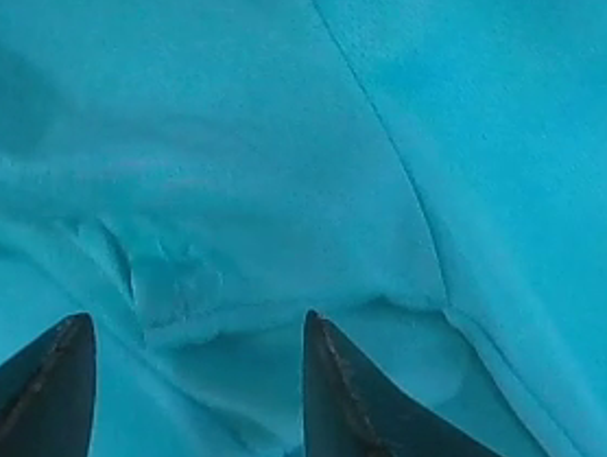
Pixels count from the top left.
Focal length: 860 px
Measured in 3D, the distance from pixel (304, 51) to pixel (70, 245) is 0.06 m.
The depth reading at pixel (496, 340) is 0.18 m.
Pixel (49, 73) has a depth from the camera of 0.17 m.
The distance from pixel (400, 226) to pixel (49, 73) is 0.07 m.
